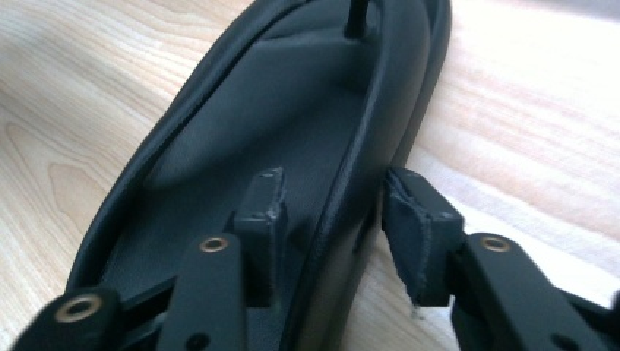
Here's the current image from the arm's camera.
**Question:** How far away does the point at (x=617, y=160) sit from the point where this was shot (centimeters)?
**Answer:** 12.3 cm

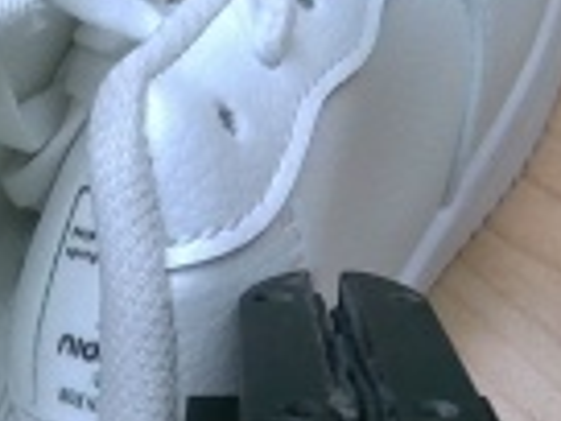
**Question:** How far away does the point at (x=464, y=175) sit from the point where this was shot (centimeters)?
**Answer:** 17.4 cm

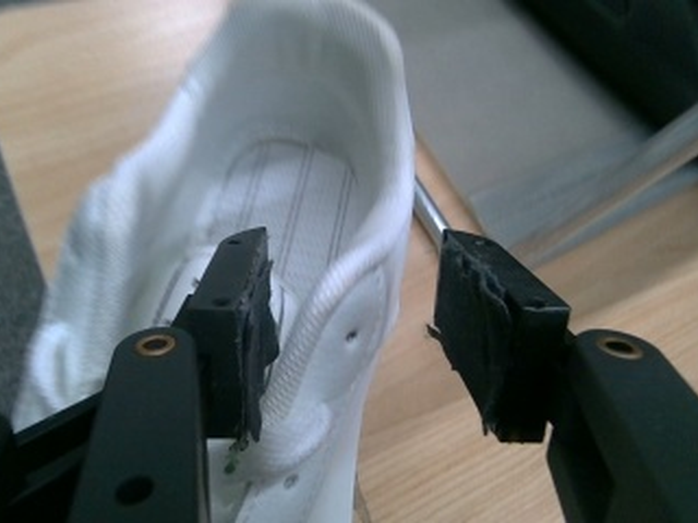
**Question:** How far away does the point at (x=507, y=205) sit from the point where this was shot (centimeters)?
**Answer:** 24.2 cm

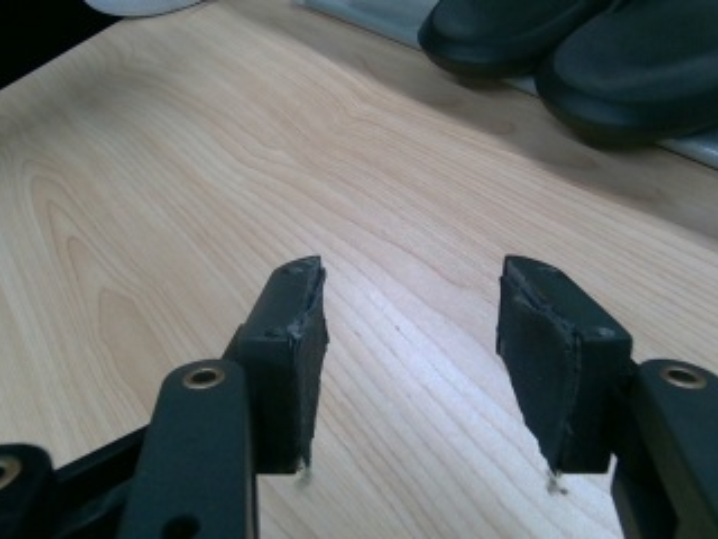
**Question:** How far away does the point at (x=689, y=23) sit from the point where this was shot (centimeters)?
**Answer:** 22.8 cm

